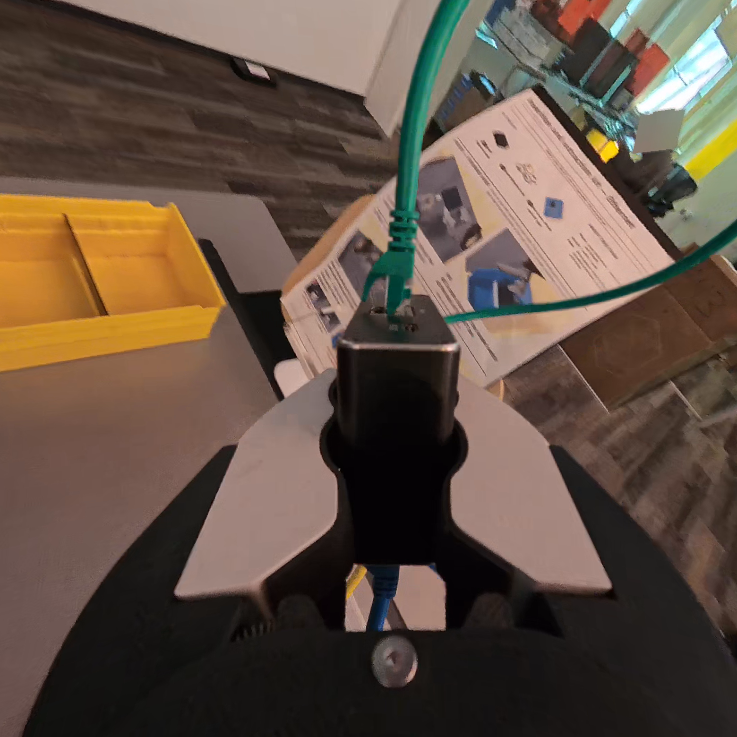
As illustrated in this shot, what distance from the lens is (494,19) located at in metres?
2.906

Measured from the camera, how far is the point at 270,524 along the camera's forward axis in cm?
7.3

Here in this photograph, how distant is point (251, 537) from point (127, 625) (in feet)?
0.068

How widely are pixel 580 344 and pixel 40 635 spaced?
284.2 cm

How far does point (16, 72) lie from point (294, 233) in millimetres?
1256

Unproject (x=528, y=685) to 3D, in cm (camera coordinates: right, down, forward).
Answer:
(2.0, 4.0, 4.3)

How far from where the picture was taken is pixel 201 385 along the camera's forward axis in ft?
2.066

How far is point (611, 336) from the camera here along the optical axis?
2.377 m

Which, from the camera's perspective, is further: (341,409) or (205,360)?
(205,360)

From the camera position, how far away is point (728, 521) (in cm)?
239.5

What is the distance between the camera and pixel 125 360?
0.605 m

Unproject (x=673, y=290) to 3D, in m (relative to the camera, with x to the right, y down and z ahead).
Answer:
(1.760, -0.440, 2.080)

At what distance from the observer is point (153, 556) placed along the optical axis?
69 millimetres

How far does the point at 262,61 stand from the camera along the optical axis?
2.837m

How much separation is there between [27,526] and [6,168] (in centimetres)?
169.9

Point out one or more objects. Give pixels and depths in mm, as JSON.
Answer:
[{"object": "yellow bin", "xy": [69, 286], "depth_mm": 630}, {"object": "instruction sheet", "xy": [511, 237], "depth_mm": 423}, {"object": "black switch", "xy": [397, 384], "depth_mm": 87}, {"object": "counter", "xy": [69, 433], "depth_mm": 521}]

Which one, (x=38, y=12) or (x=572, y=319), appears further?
(x=38, y=12)

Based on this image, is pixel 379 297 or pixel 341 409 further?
pixel 379 297
